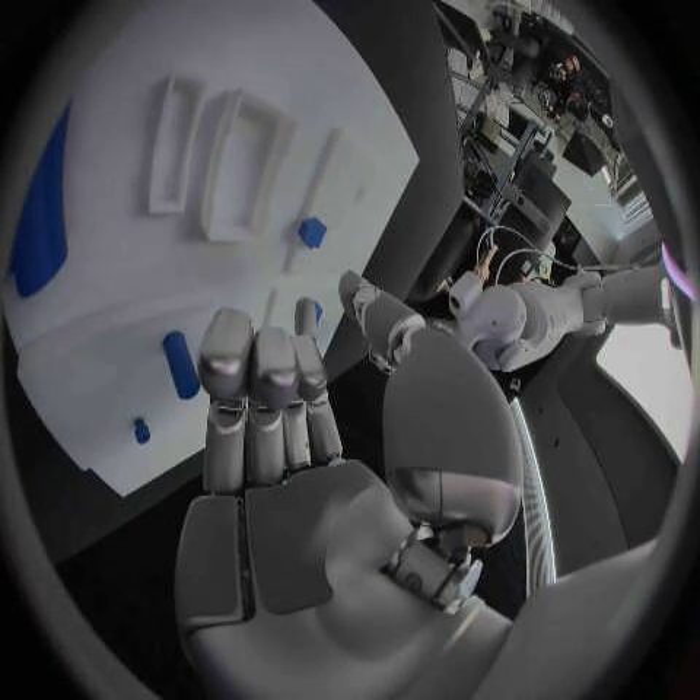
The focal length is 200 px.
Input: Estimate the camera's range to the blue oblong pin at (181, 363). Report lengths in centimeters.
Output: 10.1
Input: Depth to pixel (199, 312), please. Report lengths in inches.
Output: 4.9
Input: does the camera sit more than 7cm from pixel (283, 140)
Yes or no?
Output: yes
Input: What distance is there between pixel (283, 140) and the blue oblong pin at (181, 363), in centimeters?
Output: 13.2
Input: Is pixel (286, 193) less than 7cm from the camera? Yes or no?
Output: no
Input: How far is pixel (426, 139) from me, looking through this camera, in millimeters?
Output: 202
